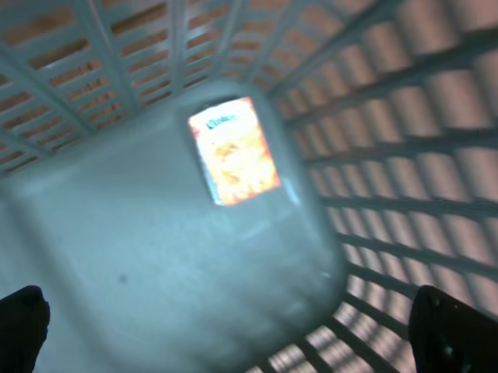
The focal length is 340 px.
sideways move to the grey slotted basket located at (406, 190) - 11.1 cm to the right
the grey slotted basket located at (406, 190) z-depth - 19.0 cm
